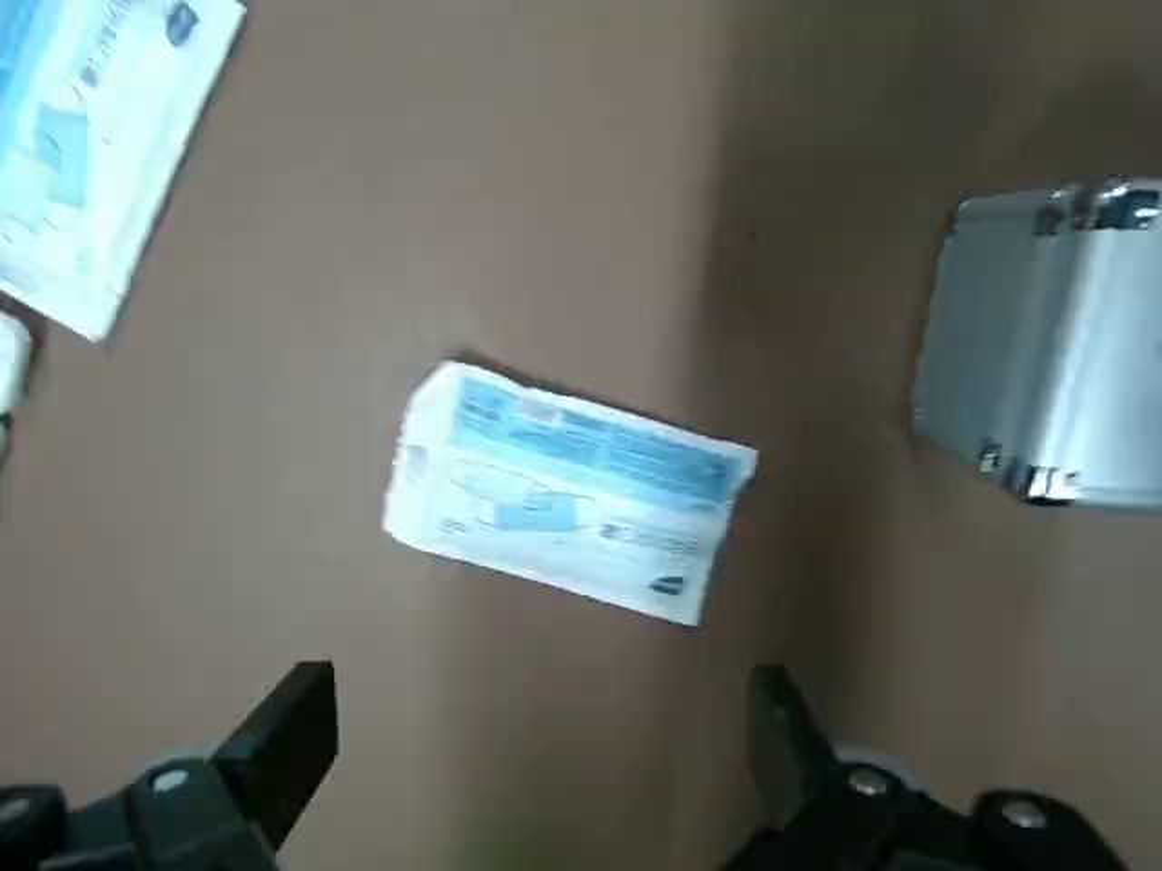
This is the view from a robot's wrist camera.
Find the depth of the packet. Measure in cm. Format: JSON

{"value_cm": 50.0}

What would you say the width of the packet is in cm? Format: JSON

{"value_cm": 14.2}

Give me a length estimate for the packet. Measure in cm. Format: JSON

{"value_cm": 24.7}

